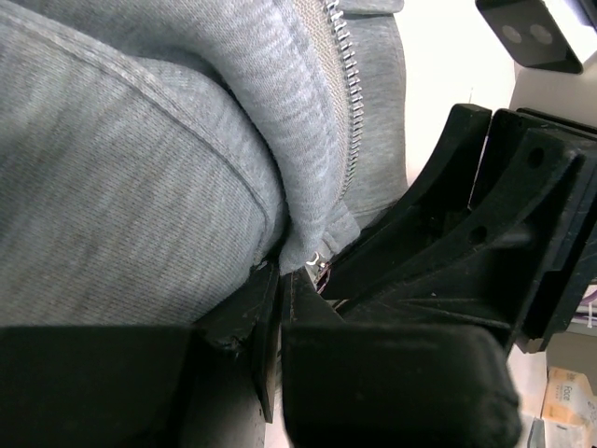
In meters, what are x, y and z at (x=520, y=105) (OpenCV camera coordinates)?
(0.110, -0.061, 0.181)

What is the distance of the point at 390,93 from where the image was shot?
197 mm

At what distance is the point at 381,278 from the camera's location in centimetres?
16.2

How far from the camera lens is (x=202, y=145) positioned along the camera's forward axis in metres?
0.087

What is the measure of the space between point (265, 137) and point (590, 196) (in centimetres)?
11.8

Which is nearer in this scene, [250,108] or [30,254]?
[30,254]

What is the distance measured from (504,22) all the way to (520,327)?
0.422 ft

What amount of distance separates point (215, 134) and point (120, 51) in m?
0.026

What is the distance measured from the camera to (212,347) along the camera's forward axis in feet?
0.134

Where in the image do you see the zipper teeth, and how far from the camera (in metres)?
(350, 85), 0.131 metres

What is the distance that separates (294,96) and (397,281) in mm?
95

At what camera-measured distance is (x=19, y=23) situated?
2.57 inches

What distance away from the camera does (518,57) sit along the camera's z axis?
169 millimetres

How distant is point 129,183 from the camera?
0.255 feet

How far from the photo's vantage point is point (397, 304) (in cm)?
15.6

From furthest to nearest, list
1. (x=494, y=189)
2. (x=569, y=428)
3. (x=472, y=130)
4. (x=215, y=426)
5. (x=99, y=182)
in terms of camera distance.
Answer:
(x=569, y=428)
(x=472, y=130)
(x=494, y=189)
(x=99, y=182)
(x=215, y=426)

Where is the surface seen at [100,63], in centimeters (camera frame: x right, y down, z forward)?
(-3.8, -3.1, 7.0)

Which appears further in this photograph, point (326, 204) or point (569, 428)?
point (569, 428)
